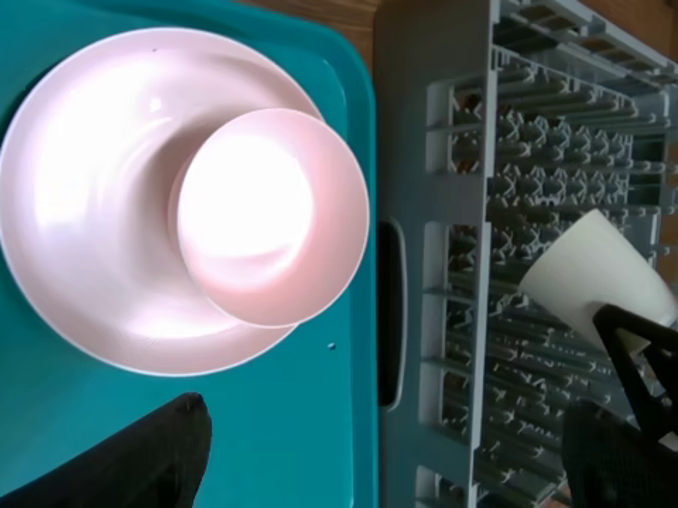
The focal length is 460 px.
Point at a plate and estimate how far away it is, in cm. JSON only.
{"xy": [119, 117], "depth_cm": 23.1}
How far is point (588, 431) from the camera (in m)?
0.084
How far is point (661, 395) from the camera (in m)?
0.275
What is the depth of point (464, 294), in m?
0.322
